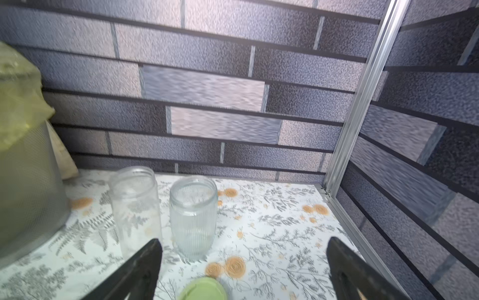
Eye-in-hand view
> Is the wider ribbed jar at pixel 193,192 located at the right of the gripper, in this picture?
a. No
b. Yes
a
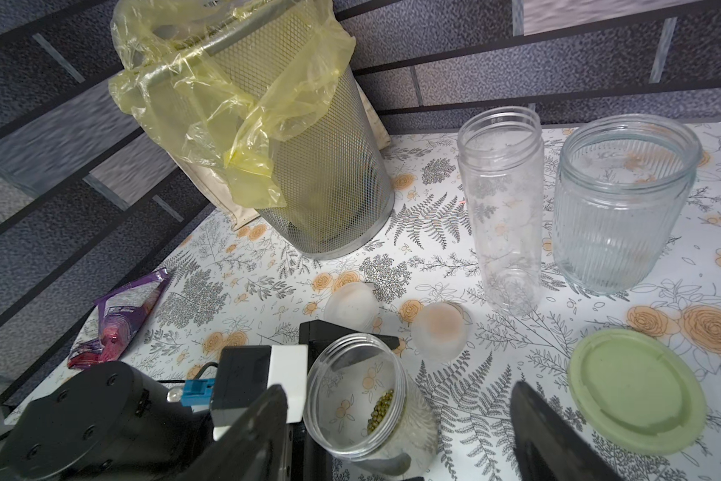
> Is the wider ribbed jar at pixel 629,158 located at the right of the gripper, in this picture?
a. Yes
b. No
a
